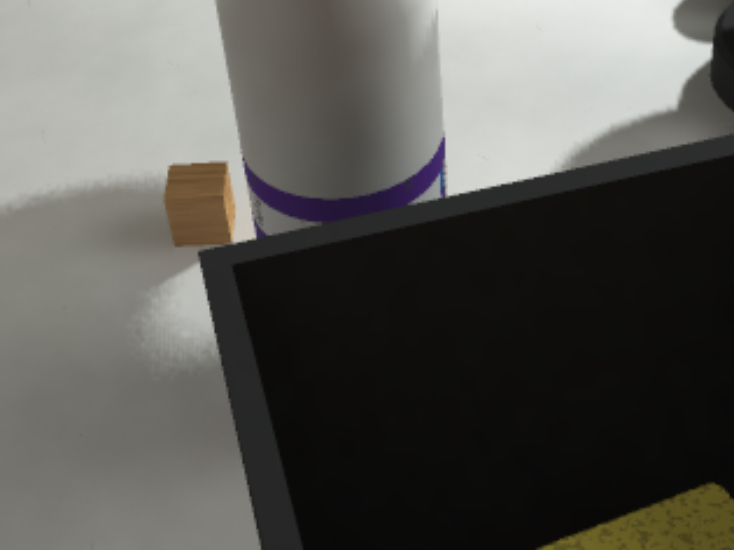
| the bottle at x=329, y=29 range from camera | 21 inches |
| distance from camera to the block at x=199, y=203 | 30 inches |
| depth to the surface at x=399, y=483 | 22 inches |
